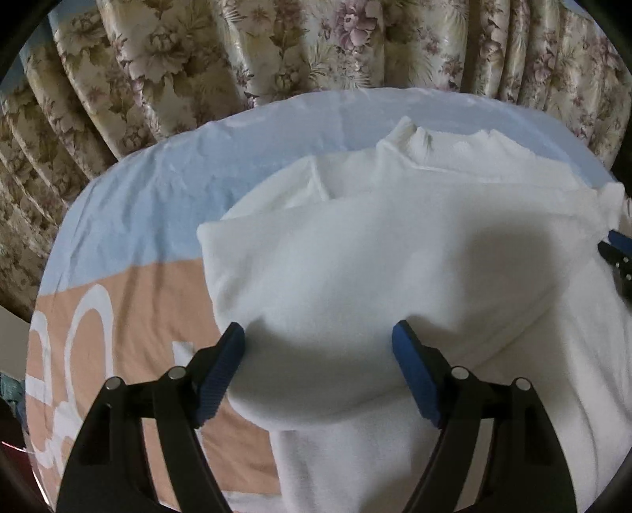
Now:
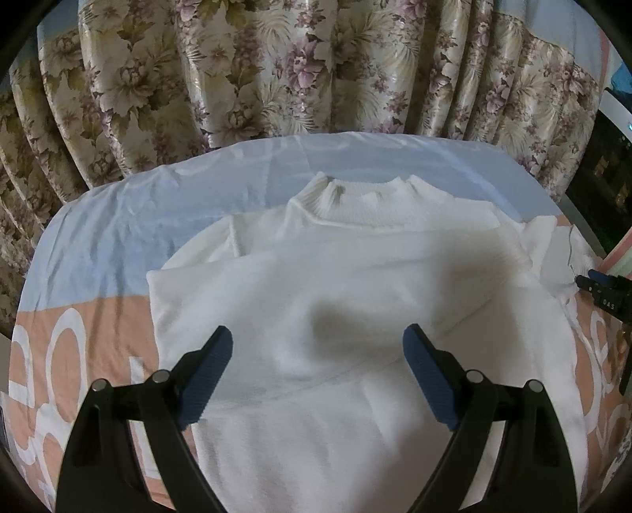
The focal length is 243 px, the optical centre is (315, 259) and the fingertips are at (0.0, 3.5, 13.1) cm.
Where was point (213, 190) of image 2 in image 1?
[277, 137]
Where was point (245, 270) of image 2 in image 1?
[343, 215]
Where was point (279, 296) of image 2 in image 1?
[397, 247]
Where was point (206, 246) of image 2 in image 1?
[282, 189]
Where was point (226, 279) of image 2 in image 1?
[316, 228]
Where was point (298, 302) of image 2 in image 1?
[423, 255]
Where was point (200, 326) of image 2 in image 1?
[289, 294]
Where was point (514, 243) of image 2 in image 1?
[594, 207]
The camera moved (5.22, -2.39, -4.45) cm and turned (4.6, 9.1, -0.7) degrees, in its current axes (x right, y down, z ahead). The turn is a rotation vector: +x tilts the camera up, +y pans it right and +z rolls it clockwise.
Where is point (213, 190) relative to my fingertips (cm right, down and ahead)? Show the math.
Same point in image 1: (277, 137)
Lens distortion: too large to triangulate
Estimated depth ≈ 27.7 cm
Right of the camera ≈ -12.9 cm
Down from the camera ≈ -8.7 cm
Offset = (right, down, depth) − fingertips = (-12.9, -8.7, 27.7) − (0.0, 3.5, 13.1) = (-12.9, -12.2, 14.6) cm
Would closing now pinch that exact spot? no
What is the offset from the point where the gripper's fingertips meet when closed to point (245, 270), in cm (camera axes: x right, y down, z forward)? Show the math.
Same point in image 1: (343, 215)
Lens distortion: small
Without the rotation = (343, 215) rotated by (-4.6, -9.1, 0.7) degrees = (305, 235)
Disparity in x = 305 − 245 = 60 px
Pixels from centre = 305 − 315 = -10 px
Depth = (focal length × move right − pixels from centre × move ahead) ÷ disparity = (243 × 5.22 − (-10) × (-4.45)) ÷ 60 = (1268.46 − 44.5) ÷ 60 = 1223.96 ÷ 60 = 20.4 cm
Right of the camera ≈ -6.1 cm
Down from the camera ≈ 0.9 cm
Offset = (right, down, depth) − fingertips = (-6.1, 0.9, 20.4) − (0.0, 3.5, 13.1) = (-6.1, -2.6, 7.3) cm
Would closing now pinch that exact spot? no
